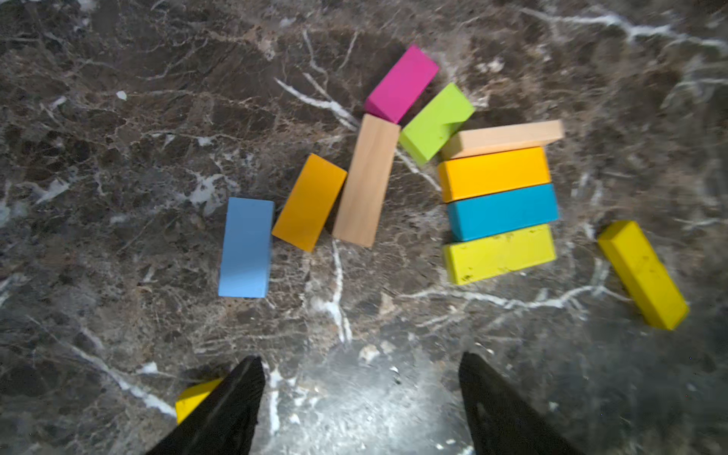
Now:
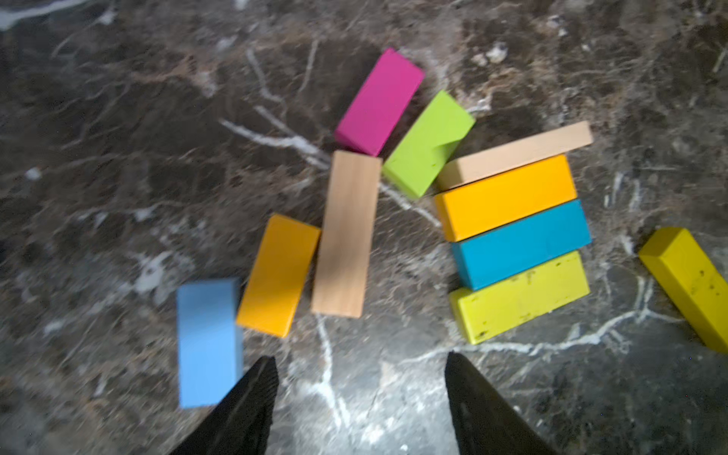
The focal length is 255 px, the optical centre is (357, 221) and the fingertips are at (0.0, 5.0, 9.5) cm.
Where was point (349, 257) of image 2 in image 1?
[367, 199]
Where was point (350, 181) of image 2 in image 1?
[374, 138]
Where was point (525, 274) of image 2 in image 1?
[505, 235]
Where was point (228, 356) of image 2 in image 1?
[263, 260]
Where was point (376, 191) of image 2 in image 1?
[393, 152]
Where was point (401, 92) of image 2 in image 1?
[420, 79]
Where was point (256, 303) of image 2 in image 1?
[289, 222]
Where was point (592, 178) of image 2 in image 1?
[564, 173]
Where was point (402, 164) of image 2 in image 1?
[416, 133]
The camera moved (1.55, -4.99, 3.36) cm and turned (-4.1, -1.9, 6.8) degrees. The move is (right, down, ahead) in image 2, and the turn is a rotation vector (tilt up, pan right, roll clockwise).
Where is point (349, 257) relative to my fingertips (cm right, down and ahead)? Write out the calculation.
Same point in image 1: (367, 199)
Lens distortion: small
With the camera's turn undone = (367, 199) rotated by (4.1, 1.9, -6.8) degrees = (372, 179)
Disparity in y = 179 − 257 = -78 px
Pixels from centre = 179 − 221 = -42 px
Depth = (focal length × move down − pixels from centre × move ahead) ÷ disparity = (255 × (-4.99) − (-42) × 3.36) ÷ (-78) = (-1272.45 − (-141.12)) ÷ (-78) = -1131.33 ÷ (-78) = 14.5 cm
Right of the camera ≈ -0.5 cm
Down from the camera ≈ 1.9 cm
From the fingertips = (right, down, depth) − fingertips = (-0.5, 1.9, 14.5) − (0.0, 5.0, 9.5) = (-0.5, -3.1, 5.0) cm
Between the fingers? no
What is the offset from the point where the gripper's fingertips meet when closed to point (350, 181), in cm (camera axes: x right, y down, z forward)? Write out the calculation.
Same point in image 1: (374, 138)
Lens distortion: small, but non-square pixels can throw off triangulation
Depth by eye ≈ 15.1 cm
Right of the camera ≈ -0.4 cm
Down from the camera ≈ -2.2 cm
From the fingertips = (right, down, depth) − fingertips = (-0.4, -2.2, 15.1) − (0.0, 5.0, 9.5) = (-0.4, -7.2, 5.6) cm
Between the fingers? no
